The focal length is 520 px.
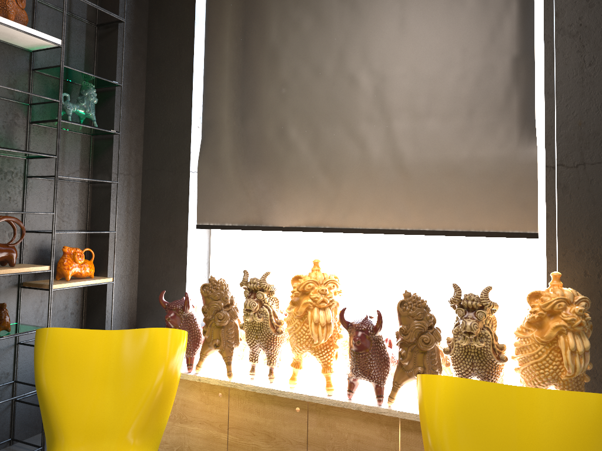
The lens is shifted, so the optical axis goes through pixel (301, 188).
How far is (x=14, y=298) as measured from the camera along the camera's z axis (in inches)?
123

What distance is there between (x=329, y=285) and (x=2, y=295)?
198 cm

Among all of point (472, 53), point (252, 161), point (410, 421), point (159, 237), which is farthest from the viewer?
point (159, 237)

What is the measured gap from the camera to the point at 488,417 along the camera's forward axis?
5.18ft

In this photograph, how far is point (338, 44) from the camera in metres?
3.28

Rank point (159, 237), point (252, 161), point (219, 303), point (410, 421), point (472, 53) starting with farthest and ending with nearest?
point (159, 237) > point (252, 161) > point (472, 53) > point (219, 303) > point (410, 421)

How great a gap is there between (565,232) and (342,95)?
1488mm

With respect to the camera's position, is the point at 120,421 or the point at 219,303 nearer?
the point at 120,421

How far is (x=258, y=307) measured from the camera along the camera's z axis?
2.65 metres

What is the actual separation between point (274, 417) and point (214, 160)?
173 centimetres

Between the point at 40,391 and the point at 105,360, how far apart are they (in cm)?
27

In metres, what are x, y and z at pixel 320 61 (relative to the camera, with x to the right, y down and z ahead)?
(0.13, -0.80, 3.31)

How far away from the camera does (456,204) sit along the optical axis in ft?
9.52

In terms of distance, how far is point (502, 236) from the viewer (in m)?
2.79

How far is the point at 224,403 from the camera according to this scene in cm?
274

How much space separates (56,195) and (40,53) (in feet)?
3.11

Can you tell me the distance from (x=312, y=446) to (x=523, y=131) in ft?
6.40

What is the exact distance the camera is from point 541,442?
60.2 inches

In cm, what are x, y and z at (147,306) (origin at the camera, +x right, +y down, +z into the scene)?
(-111, 86, 377)

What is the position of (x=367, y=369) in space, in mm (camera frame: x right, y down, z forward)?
(301, 826, 2367)

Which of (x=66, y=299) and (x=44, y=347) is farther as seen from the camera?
(x=66, y=299)

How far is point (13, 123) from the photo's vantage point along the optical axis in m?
3.13
